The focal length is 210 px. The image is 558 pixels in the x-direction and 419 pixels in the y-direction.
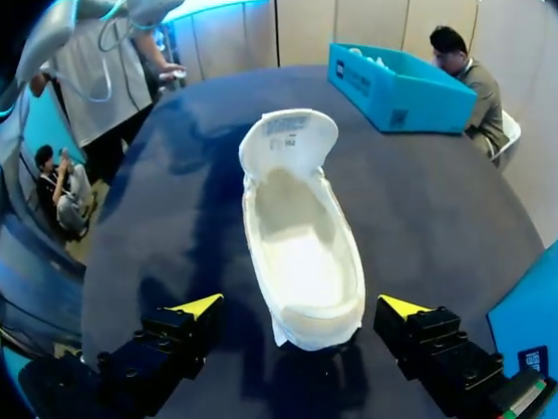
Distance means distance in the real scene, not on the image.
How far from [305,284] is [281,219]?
8.2 cm

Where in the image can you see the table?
(439, 207)

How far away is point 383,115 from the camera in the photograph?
1.226 feet

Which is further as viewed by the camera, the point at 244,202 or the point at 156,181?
the point at 156,181

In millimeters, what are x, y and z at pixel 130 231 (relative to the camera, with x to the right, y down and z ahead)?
(-264, 34, 307)

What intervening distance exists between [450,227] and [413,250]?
91mm

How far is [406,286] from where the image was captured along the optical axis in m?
0.21

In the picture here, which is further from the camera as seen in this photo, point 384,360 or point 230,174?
point 230,174

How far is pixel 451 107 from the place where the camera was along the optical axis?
0.34 meters

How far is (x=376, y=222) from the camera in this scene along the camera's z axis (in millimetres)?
272

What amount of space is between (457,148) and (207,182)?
570mm

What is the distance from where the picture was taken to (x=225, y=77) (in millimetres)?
733

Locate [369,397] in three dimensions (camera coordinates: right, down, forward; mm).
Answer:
(91, 201, 143)

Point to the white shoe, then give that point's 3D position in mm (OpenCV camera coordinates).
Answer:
(303, 235), at (29, 31, 246)

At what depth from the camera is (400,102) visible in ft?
1.12

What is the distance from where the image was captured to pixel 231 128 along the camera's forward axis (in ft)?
1.49

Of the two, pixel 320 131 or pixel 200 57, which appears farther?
pixel 200 57

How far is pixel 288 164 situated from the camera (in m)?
0.22

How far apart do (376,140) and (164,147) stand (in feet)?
1.59
